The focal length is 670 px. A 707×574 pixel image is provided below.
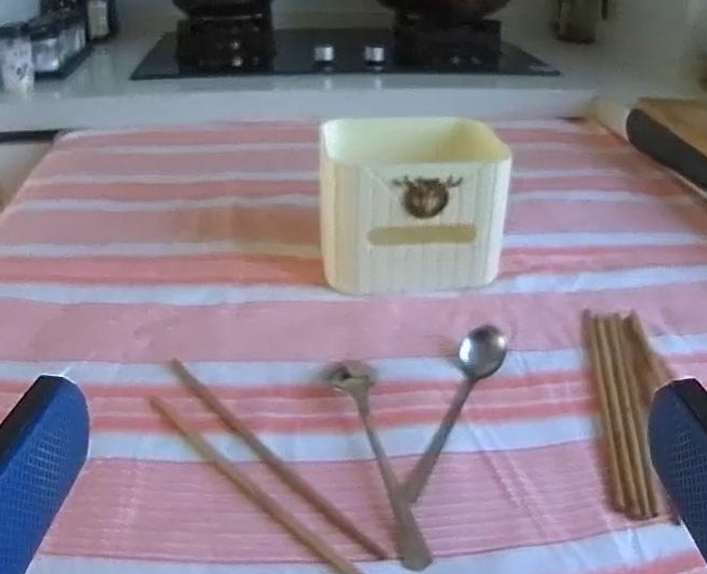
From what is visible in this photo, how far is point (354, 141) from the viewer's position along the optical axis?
2.107ft

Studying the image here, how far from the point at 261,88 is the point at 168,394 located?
0.645 metres

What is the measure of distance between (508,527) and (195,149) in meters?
0.689

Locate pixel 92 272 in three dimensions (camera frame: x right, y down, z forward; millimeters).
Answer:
(-250, -9, 611)

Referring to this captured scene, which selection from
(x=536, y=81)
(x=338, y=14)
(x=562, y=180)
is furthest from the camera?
(x=338, y=14)

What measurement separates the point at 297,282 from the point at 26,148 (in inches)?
24.85

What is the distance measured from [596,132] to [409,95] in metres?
0.316

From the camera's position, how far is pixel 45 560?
336mm

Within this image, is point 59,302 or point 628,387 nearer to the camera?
point 628,387

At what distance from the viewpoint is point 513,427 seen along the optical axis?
45.4 centimetres

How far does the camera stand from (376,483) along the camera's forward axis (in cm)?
40.9

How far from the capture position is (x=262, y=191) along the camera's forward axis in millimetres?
781

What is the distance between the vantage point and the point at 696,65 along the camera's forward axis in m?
1.119

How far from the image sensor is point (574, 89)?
1.040m

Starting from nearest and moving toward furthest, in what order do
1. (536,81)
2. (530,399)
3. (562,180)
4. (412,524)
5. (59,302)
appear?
(412,524), (530,399), (59,302), (562,180), (536,81)

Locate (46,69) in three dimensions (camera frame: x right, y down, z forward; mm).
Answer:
(-535, -360, 1027)

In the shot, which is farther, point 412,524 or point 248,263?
point 248,263

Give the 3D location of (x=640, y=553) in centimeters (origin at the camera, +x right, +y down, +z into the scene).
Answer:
(16.6, 16.3, 34.9)

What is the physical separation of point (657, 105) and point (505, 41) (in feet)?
1.773

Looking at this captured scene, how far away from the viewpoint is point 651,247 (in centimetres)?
68.0

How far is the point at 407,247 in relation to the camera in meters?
0.580

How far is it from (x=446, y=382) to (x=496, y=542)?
153 mm

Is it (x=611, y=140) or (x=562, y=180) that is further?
(x=611, y=140)
